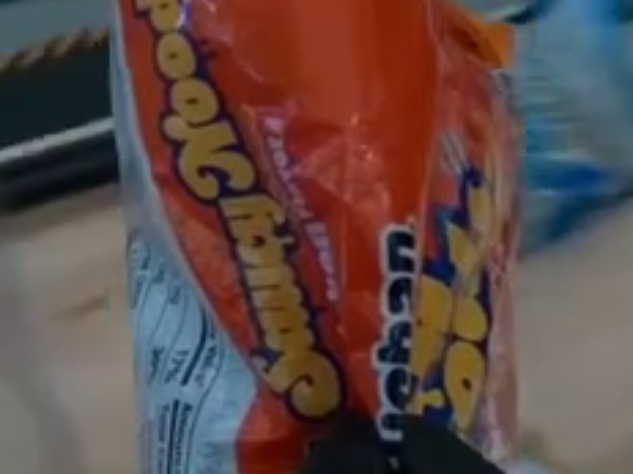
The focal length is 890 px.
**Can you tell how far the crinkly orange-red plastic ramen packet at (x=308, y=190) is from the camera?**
Around 4.3 inches.

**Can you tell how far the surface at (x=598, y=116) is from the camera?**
Around 19.1 inches.

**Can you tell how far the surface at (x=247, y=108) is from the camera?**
Around 4.5 inches.

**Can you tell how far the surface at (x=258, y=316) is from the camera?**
Around 4.4 inches.

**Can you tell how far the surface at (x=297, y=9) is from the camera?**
Around 4.5 inches.

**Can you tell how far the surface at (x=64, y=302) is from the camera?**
Around 17.2 inches.

